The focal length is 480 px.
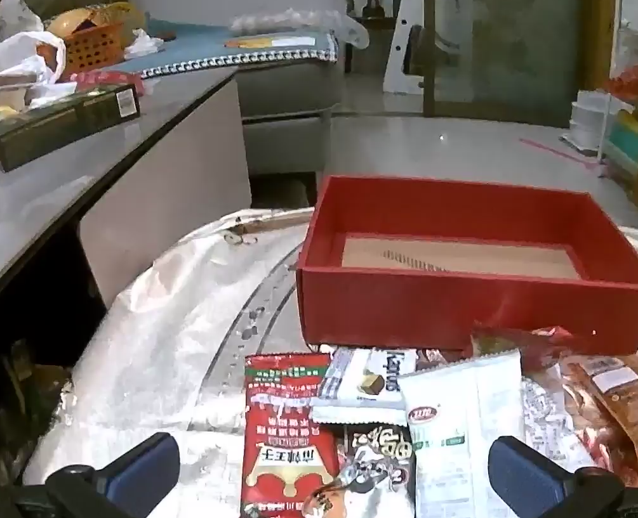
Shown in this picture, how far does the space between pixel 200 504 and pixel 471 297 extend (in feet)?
0.738

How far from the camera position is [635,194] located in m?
0.933

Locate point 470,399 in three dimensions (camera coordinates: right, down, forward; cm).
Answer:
(8.2, 7.4, 23.8)

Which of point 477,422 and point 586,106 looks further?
point 586,106

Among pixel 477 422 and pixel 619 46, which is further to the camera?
pixel 619 46

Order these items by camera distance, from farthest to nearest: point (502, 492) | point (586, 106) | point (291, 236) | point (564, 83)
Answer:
point (564, 83)
point (586, 106)
point (291, 236)
point (502, 492)

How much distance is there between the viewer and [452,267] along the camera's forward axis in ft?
1.442

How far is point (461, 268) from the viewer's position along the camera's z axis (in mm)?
439

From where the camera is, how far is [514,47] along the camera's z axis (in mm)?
1757

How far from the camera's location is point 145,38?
45.09 inches

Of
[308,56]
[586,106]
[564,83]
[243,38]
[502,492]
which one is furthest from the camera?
[564,83]

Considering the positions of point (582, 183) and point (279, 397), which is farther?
point (582, 183)

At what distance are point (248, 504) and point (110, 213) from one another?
291 mm

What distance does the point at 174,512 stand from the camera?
242 millimetres

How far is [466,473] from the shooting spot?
0.697 ft

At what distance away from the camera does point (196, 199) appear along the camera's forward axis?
25.17 inches

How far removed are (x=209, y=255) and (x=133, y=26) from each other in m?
1.035

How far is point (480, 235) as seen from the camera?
48.2 cm

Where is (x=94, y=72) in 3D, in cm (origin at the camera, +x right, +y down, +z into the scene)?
(-37.2, -32.5, 68.8)

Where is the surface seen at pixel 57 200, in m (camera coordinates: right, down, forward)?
(-0.214, -0.054, 0.345)

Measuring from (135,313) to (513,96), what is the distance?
6.337 ft

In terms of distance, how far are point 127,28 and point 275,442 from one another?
1.248m

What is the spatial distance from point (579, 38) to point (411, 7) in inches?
31.63
